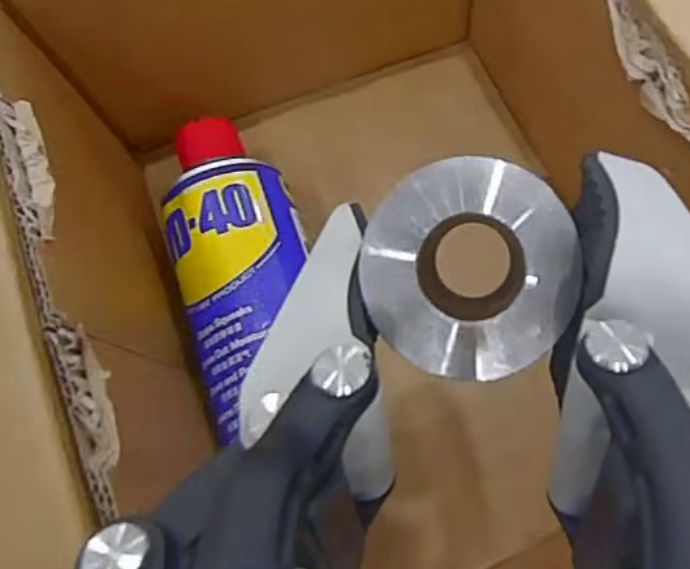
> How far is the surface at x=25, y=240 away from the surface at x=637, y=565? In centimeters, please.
About 20.5cm.
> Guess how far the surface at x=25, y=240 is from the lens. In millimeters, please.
Maybe 219mm.
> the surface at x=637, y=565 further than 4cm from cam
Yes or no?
Yes.
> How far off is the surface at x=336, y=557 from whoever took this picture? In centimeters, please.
Estimated at 8.9cm.
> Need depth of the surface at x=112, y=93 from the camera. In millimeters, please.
336mm.
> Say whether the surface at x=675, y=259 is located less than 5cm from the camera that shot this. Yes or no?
No.
